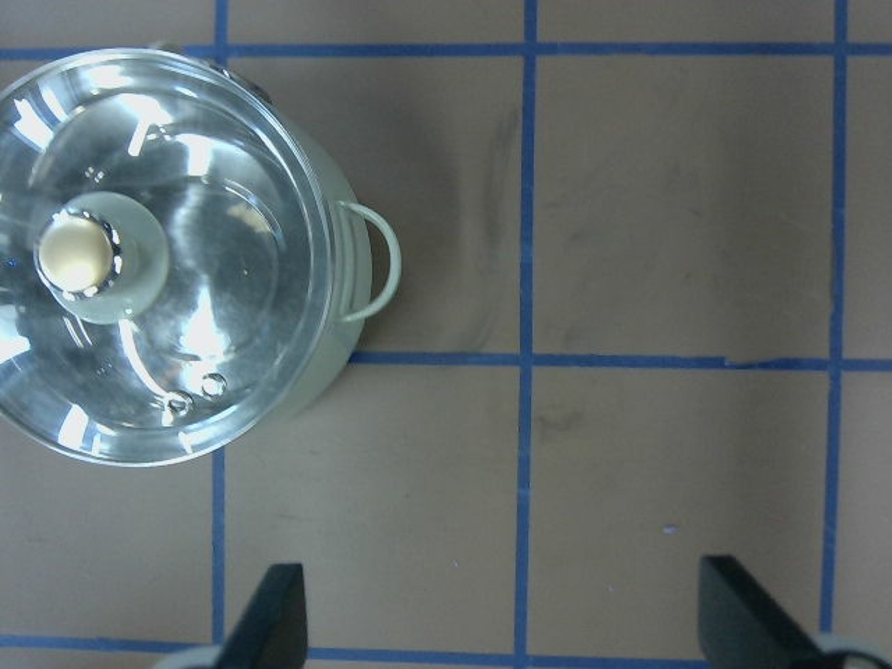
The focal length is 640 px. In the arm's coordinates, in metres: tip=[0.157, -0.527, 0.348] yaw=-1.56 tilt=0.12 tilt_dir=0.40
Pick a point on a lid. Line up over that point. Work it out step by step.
Lid: pixel (165, 243)
Spot straight below the gripper: (486, 414)
Offset right in the picture ≈ -0.174 m
Offset up in the picture ≈ 0.114 m
Picture right, in the arm's axes = (cos(yaw), sin(yaw)) = (cos(-1.56), sin(-1.56)) = (0.011, -1.000)
Picture up, in the arm's axes = (-sin(yaw), cos(yaw)) = (1.000, 0.011)
Move = offset right · picture right + offset up · picture up = -0.174 · (0.011, -1.000) + 0.114 · (1.000, 0.011) = (0.112, 0.175) m
Goal = tip + move = (0.157, -0.527) + (0.112, 0.175) = (0.269, -0.352) m
Distance to move = √(0.112² + 0.175²) = 0.208 m
Already lined up (within 0.02 m)? 0.208 ≥ 0.02, so no
